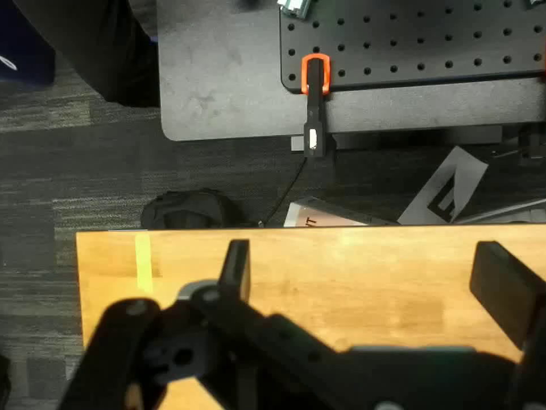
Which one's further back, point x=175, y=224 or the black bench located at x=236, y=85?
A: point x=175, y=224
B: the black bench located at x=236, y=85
A
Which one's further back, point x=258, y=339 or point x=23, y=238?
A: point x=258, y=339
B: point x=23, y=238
B
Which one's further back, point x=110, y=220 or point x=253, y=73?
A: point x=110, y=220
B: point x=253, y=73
A
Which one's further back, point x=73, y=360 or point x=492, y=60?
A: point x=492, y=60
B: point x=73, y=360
B
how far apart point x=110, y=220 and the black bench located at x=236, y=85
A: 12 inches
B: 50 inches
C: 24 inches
B
